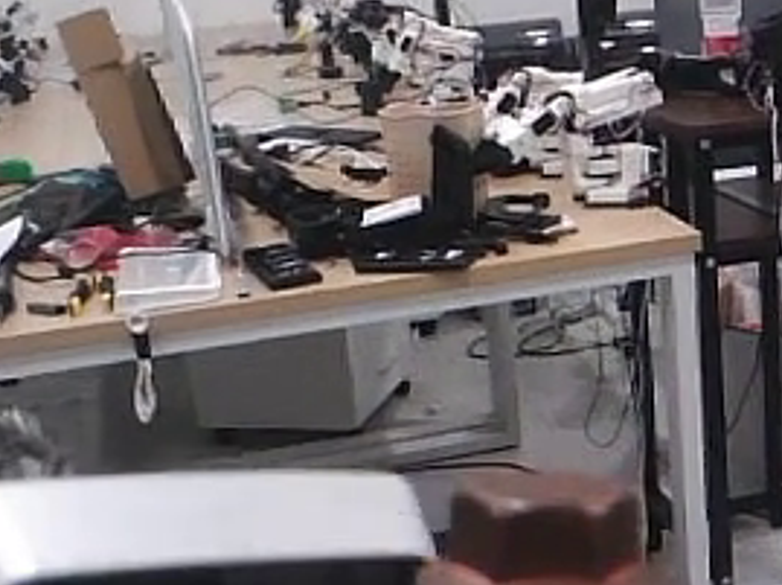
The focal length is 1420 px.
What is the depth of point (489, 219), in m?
1.84
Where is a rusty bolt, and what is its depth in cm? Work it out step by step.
Pixel: (545, 545)
Endpoints: (449, 545), (641, 545)
Size in pixels = 641 - 449 = 192 px
Physical size ~ 1.5 cm
Depth = focal length * physical size / size in pixels = 1420 * 1.5 / 192 = 11.1 cm
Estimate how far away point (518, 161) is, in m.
2.02
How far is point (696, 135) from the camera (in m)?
1.95
